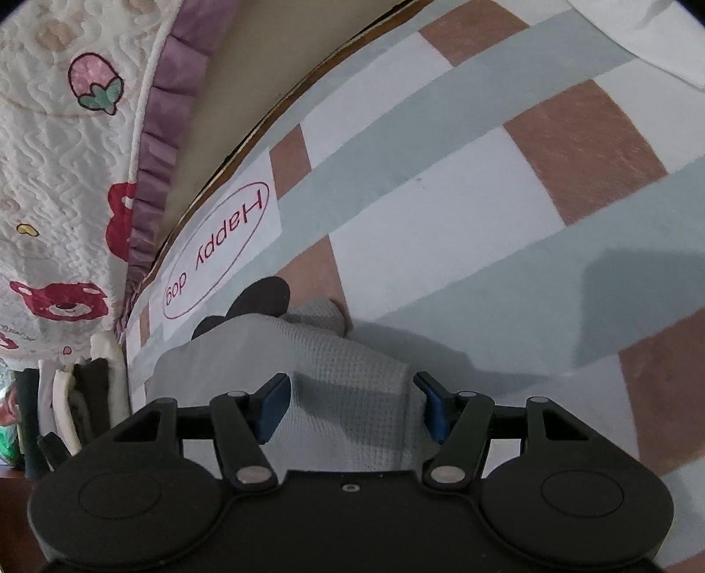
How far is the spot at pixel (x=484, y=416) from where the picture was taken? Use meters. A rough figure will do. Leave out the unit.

0.08

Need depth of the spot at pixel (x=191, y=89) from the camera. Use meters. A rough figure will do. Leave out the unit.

0.23

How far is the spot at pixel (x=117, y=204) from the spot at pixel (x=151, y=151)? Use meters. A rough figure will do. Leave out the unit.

0.11

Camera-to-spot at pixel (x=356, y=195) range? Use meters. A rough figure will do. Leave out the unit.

0.22

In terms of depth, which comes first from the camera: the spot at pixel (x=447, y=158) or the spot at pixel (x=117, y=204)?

spot at pixel (x=447, y=158)

